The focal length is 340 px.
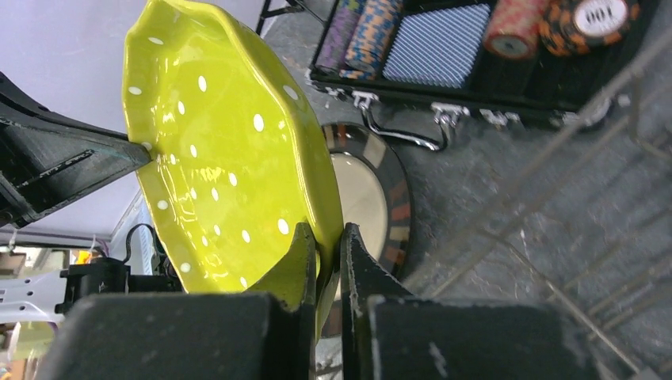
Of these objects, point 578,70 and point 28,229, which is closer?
point 578,70

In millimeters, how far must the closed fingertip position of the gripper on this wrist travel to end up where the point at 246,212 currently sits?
61

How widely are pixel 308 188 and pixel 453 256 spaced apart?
20.6 centimetres

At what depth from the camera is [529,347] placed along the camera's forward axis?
3.1cm

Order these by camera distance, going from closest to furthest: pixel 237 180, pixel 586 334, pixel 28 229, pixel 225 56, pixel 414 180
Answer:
pixel 225 56 → pixel 237 180 → pixel 586 334 → pixel 414 180 → pixel 28 229

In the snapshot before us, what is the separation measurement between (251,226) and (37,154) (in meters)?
0.16

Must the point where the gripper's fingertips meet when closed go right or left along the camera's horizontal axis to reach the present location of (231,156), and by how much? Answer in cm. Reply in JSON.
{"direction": "left", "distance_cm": 5.4}

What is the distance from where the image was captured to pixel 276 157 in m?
0.16

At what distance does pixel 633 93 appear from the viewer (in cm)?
22.7

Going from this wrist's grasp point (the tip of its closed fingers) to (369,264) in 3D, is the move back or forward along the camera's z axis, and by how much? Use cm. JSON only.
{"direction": "back", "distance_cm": 5.3}

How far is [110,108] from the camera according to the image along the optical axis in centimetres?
61.1

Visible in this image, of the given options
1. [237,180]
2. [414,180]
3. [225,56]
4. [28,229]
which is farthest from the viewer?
[28,229]

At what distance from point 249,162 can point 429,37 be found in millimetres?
233

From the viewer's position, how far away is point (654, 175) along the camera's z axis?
212 mm

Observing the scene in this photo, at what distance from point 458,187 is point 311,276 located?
236 mm

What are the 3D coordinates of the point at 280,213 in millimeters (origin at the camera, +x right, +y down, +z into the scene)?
(-26, 11, 166)

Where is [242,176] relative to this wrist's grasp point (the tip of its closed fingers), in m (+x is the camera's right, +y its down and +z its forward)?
(-0.047, -0.025, 0.033)

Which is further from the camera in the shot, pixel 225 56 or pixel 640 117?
pixel 640 117

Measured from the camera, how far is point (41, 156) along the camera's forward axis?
0.23 meters

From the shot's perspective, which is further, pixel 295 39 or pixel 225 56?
pixel 295 39

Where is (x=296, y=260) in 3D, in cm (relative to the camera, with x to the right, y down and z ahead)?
(-1.1, 2.0, 10.0)

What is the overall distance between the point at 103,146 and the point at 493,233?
0.29 meters

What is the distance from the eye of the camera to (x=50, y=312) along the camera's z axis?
0.45 m

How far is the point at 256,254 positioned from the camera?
19.2 centimetres

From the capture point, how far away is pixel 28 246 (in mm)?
743

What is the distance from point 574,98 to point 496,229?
106mm

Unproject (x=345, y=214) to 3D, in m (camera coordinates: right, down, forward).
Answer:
(0.011, 0.024, 0.359)
